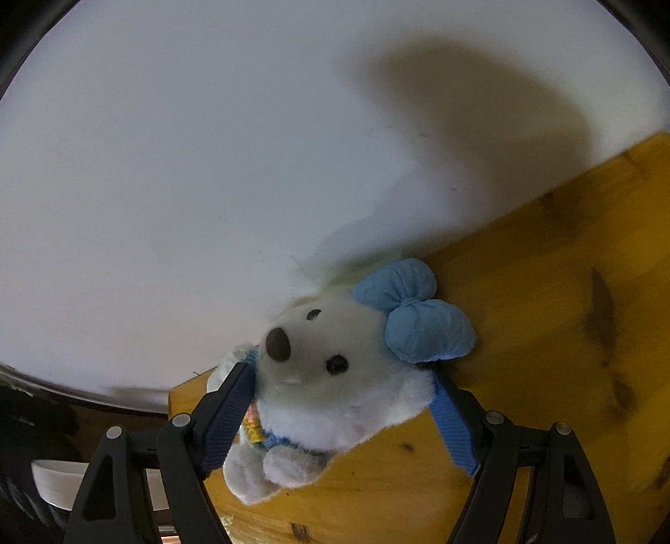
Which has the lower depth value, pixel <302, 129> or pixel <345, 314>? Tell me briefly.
Looks like pixel <302, 129>.

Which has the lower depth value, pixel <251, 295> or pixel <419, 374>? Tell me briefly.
Looks like pixel <419, 374>.

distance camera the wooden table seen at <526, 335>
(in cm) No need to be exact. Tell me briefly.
Maybe 8 centimetres.

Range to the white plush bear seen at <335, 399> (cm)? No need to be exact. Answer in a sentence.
It's roughly 9 centimetres from the lens.

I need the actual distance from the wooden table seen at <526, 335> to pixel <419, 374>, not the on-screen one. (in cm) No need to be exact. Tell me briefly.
Estimated: 5 centimetres.

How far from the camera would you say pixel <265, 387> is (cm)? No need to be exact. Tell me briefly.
Close to 10 centimetres.

